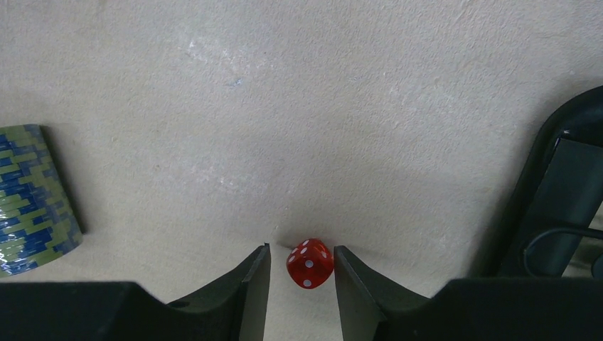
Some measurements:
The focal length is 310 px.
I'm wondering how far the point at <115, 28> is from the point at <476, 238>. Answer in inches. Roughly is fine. 8
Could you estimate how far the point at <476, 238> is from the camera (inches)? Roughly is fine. 6
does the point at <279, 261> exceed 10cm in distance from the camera yes
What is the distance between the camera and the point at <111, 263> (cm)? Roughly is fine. 18
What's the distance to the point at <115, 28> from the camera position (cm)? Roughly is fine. 14
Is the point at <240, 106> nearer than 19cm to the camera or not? yes
